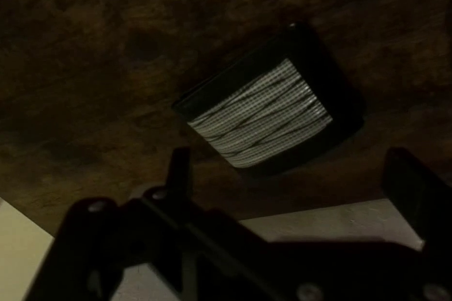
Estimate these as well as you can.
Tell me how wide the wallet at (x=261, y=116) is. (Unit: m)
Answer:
0.109 m or so.
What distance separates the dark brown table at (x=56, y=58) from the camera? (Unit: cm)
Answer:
I'd estimate 27.2 cm.
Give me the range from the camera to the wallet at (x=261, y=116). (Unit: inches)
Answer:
Looks like 9.8 in.
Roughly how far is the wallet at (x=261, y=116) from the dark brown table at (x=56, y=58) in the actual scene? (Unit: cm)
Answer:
I'd say 16.3 cm.
